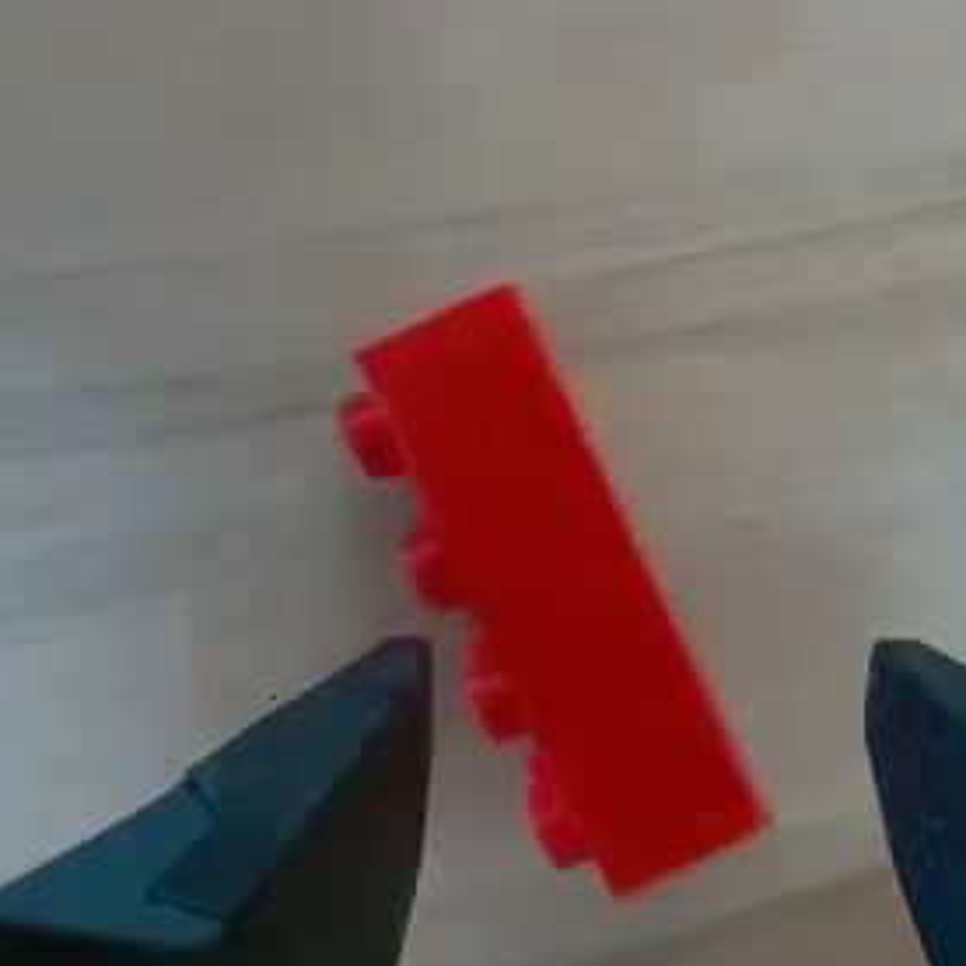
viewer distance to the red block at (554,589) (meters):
0.125
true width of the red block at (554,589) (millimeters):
21
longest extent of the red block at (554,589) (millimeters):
67
